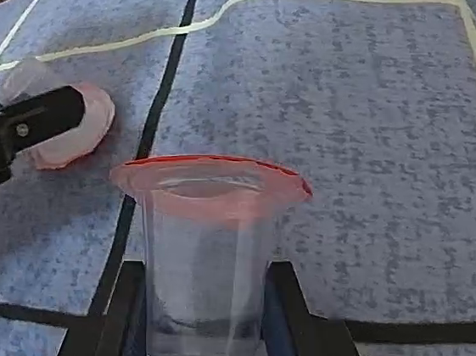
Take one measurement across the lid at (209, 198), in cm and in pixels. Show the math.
True span ≈ 1.4 cm
Opposite edges: (208, 223), (213, 155)
Span in pixels = √((213 − 208)² + (223 − 155)²) = 68 px
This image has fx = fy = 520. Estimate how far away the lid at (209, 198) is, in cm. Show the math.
Depth = focal length × true span ÷ span in pixels = 520 × 1.4 ÷ 68 = 10.7 cm
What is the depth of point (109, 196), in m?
0.218
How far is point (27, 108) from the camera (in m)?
0.197
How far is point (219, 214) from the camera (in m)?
0.108
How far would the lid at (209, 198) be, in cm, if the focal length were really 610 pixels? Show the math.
Depth = focal length × true span ÷ span in pixels = 610 × 1.4 ÷ 68 = 12.6 cm
